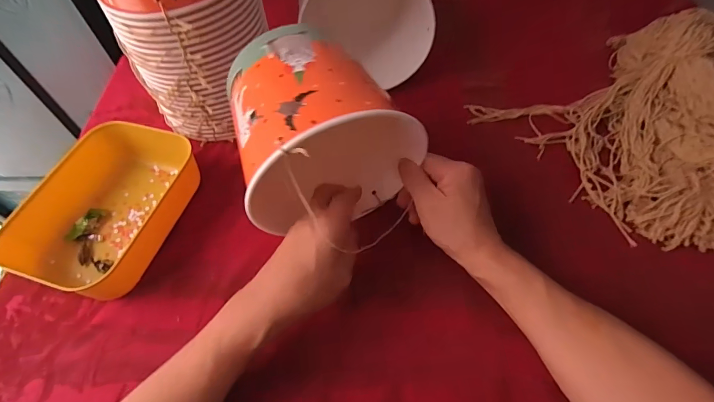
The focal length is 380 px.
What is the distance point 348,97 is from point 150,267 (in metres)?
0.281

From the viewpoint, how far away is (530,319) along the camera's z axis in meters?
0.317

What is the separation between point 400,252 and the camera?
1.249 ft

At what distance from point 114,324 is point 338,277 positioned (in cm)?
24.0

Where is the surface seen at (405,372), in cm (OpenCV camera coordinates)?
(4.1, 14.9, 34.1)

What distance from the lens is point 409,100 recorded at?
55.2 cm

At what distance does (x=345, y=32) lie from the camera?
1.835ft

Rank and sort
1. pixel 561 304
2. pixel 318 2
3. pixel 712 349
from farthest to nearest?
pixel 712 349 > pixel 318 2 > pixel 561 304

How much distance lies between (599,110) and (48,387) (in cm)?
64.6

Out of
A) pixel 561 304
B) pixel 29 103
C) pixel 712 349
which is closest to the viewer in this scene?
pixel 561 304

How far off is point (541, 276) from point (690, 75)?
322 mm

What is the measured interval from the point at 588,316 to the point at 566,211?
6.45 inches

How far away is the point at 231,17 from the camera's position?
1.294 ft

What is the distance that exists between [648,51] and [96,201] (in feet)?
2.272

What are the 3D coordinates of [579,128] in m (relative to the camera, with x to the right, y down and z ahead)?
(0.262, -0.086, 0.461)

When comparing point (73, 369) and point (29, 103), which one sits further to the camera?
point (29, 103)

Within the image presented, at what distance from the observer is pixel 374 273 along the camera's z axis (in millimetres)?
376

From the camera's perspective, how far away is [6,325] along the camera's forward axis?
14.72 inches

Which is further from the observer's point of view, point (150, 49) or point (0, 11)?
point (0, 11)

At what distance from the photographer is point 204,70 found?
0.407m

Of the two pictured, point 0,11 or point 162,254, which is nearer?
point 162,254

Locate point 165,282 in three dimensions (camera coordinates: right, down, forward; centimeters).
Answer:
(-19.8, 8.4, 39.1)

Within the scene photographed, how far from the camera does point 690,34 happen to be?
17.66 inches
